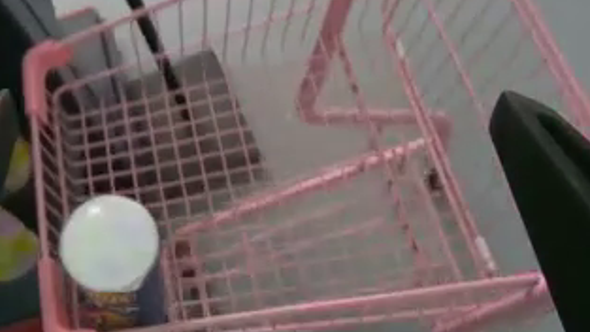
Of the spot at (x=396, y=259) and the spot at (x=549, y=131), the shallower in depth is the spot at (x=549, y=131).
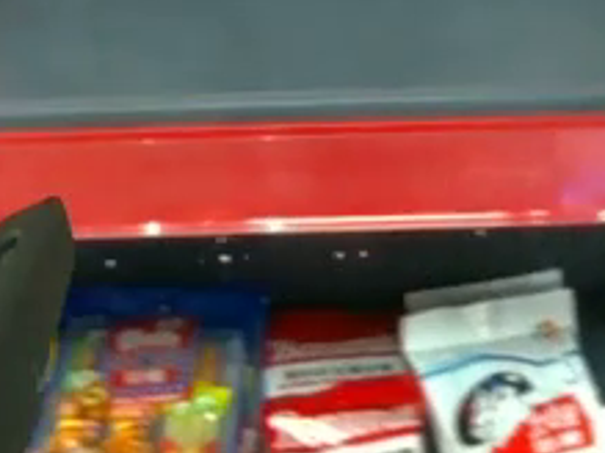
Of the spot at (x=247, y=410) and the spot at (x=501, y=133), the shallower in depth is the spot at (x=501, y=133).
